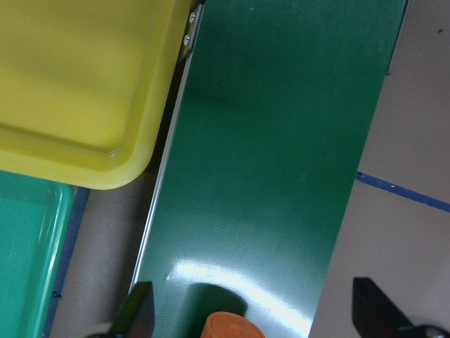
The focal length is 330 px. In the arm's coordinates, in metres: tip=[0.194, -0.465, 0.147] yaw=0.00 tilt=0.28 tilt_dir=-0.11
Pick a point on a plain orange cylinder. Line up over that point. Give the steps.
Plain orange cylinder: at (222, 324)
Where the gripper would land: (213, 237)
Gap right in the picture ≈ 0.003 m
Gap up in the picture ≈ -0.062 m
Picture right, in the arm's axes = (cos(yaw), sin(yaw)) = (cos(0.00), sin(0.00)) = (1.000, 0.000)
Picture up, in the arm's axes = (-sin(yaw), cos(yaw)) = (0.000, 1.000)
Move = gap right × picture right + gap up × picture up = 0.003 × (1.000, 0.000) + (-0.062) × (0.000, 1.000) = (0.003, -0.062) m
Target = tip + move = (0.194, -0.465) + (0.003, -0.062) = (0.197, -0.527) m
Distance to move = √(0.003² + (-0.062)²) = 0.062 m
Lined up to begin with (within 0.02 m)? 0.062 ≥ 0.02, so no
